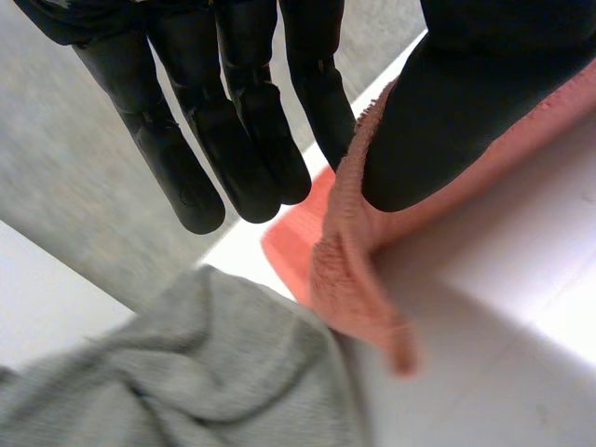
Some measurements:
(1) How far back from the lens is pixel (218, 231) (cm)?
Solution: 66.4 cm
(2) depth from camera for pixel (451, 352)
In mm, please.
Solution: 176 mm
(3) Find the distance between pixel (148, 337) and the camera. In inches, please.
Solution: 12.4 in
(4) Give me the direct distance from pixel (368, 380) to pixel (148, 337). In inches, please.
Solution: 8.0 in
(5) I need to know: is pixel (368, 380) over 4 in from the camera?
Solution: Yes
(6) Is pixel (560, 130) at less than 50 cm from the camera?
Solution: Yes
